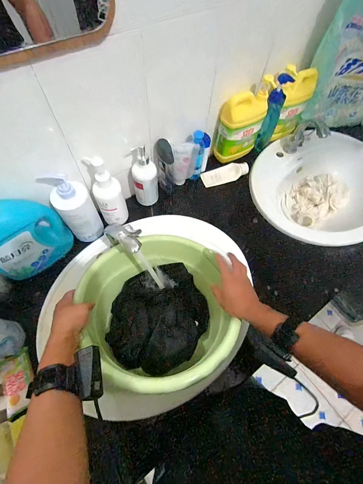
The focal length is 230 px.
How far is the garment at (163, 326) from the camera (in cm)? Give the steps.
Opposite edges: (159, 265), (159, 376)
Real size ≈ 28.3 cm
Apparent size = 376 - 265 = 111 px
Depth = focal length × real size / apparent size = 230 × 28.3 / 111 = 58.6 cm
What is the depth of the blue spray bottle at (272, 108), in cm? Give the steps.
Opposite edges: (287, 73), (256, 152)
Real size ≈ 27.8 cm
Apparent size = √((287 - 256)² + (152 - 73)²) = 85 px
Depth = focal length × real size / apparent size = 230 × 27.8 / 85 = 75.2 cm
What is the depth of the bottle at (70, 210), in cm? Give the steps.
Opposite edges: (54, 174), (96, 240)
Real size ≈ 19.3 cm
Apparent size = √((96 - 54)² + (240 - 174)²) = 78 px
Depth = focal length × real size / apparent size = 230 × 19.3 / 78 = 56.9 cm
